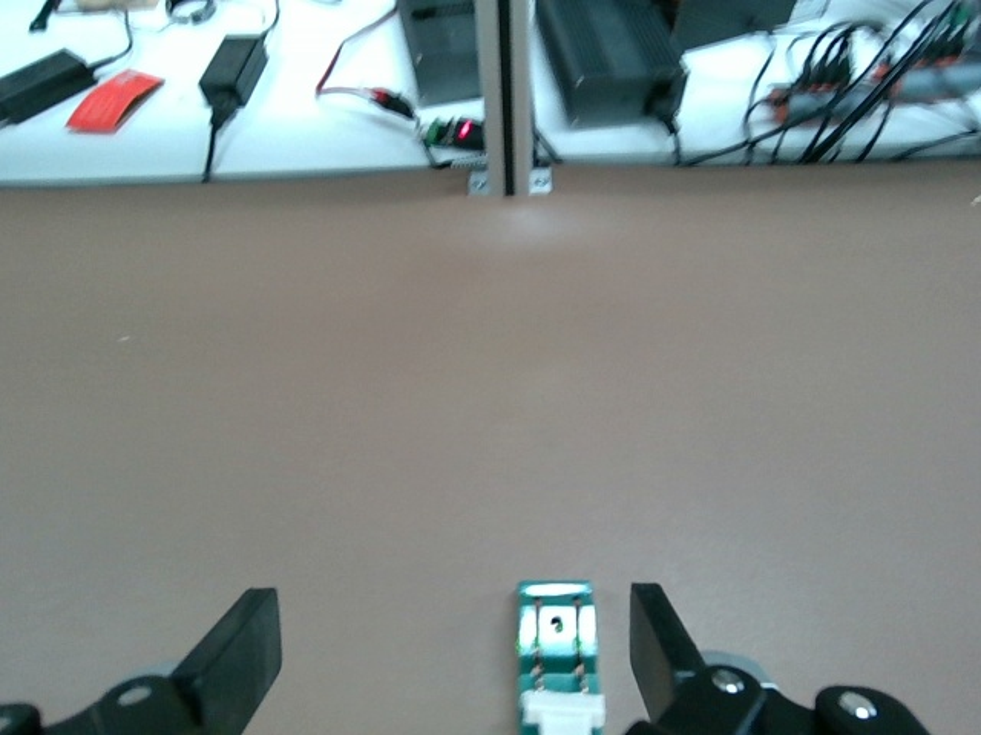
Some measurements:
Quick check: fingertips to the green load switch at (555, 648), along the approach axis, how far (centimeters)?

Around 13.6 cm forward.

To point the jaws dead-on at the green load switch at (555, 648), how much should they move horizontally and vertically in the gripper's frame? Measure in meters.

It's 0.042 m to the right and 0.093 m down.

